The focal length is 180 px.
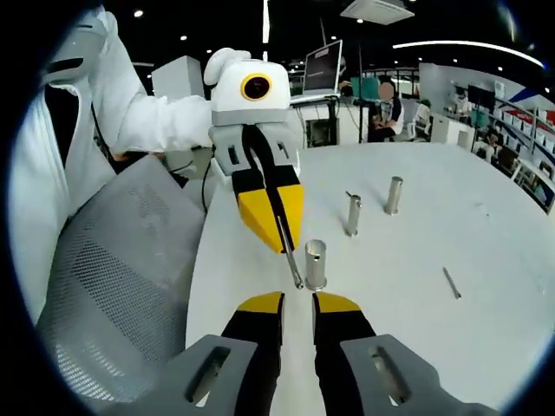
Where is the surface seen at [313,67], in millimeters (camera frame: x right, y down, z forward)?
(112, -692, 675)

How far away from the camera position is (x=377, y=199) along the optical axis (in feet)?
1.052

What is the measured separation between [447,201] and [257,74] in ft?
1.361

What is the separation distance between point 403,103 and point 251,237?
10.310 feet

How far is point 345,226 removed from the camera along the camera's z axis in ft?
0.898

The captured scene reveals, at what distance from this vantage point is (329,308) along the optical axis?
0.288 feet

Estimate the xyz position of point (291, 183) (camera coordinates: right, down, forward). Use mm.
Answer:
(1, -22, 141)

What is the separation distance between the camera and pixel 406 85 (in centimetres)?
347.5

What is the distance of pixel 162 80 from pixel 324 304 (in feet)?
15.956

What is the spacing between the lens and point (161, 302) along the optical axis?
0.612ft

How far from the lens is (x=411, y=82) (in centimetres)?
334.0

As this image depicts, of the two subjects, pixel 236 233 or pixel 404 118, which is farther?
pixel 404 118

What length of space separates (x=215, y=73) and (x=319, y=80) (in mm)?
719

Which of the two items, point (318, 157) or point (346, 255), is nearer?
point (346, 255)

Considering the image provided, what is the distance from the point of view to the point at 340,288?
0.629 ft

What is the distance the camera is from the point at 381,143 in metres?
0.610

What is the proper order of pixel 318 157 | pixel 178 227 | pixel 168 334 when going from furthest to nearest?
pixel 318 157 → pixel 178 227 → pixel 168 334
